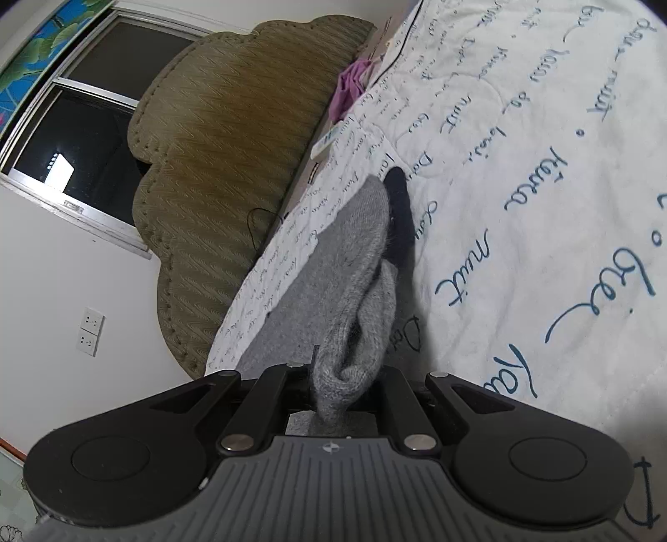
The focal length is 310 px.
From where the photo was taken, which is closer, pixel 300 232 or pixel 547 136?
pixel 547 136

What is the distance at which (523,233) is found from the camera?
4.81 inches

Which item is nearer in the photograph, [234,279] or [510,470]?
[510,470]

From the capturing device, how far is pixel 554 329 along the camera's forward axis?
94mm

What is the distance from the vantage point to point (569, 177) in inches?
4.07

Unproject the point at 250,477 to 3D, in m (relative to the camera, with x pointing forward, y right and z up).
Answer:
(0.046, -0.014, -0.036)

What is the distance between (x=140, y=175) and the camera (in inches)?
41.65

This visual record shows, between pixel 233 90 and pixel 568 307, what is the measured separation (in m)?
1.394

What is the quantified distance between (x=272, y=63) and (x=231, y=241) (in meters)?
0.875

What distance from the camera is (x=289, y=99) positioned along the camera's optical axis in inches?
47.18

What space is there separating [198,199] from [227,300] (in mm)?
392

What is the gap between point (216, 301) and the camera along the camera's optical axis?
1.054 meters

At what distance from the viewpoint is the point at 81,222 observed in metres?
0.911

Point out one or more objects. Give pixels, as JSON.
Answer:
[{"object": "garment", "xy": [333, 259]}]

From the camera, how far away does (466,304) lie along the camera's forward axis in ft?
0.470

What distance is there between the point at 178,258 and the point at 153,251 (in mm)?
104

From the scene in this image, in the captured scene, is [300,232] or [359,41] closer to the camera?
[300,232]

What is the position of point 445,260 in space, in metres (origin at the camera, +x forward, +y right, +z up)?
(0.171, 0.067, 0.011)
